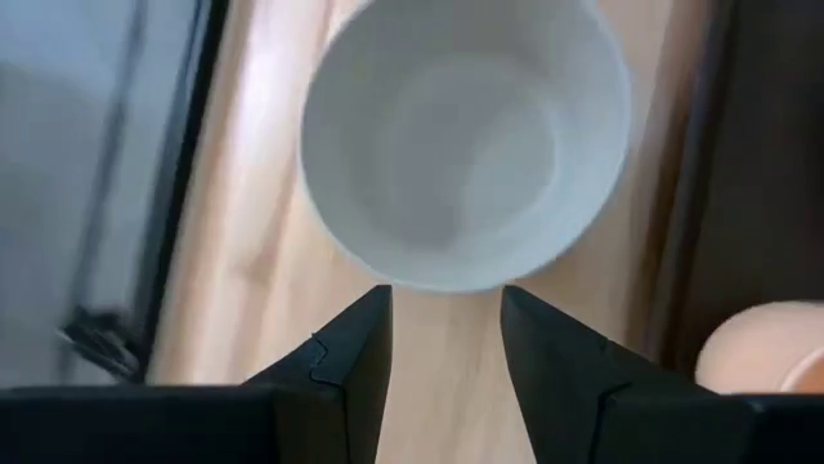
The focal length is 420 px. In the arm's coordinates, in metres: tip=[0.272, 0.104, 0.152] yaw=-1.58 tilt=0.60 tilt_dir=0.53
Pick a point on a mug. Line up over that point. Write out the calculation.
Mug: pixel (766, 348)
Going straight down, the gripper lands at: (516, 303)
Gap right in the picture ≈ 0.099 m
Gap up in the picture ≈ -0.016 m
Picture right, in the arm's axes = (cos(yaw), sin(yaw)) = (cos(-1.58), sin(-1.58)) = (-0.009, -1.000)
Picture up, in the arm's axes = (-sin(yaw), cos(yaw)) = (1.000, -0.009)
Move = gap right × picture right + gap up × picture up = 0.099 × (-0.009, -1.000) + (-0.016) × (1.000, -0.009) = (-0.017, -0.099) m
Target = tip + move = (0.272, 0.104) + (-0.017, -0.099) = (0.255, 0.005) m
Length of the move = √((-0.017)² + (-0.099)²) = 0.100 m
Lined up already (within 0.02 m)? 0.100 ≥ 0.02, so no
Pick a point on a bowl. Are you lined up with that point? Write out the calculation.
Bowl: pixel (465, 135)
Going straight down, the gripper lands at: (516, 303)
Gap right in the picture ≈ -0.029 m
Gap up in the picture ≈ 0.108 m
Picture right, in the arm's axes = (cos(yaw), sin(yaw)) = (cos(-1.58), sin(-1.58)) = (-0.009, -1.000)
Picture up, in the arm's axes = (-sin(yaw), cos(yaw)) = (1.000, -0.009)
Move = gap right × picture right + gap up × picture up = -0.029 × (-0.009, -1.000) + 0.108 × (1.000, -0.009) = (0.108, 0.028) m
Target = tip + move = (0.272, 0.104) + (0.108, 0.028) = (0.380, 0.132) m
Length of the move = √(0.108² + 0.028²) = 0.112 m
Lined up (within 0.02 m)? 0.112 ≥ 0.02, so no
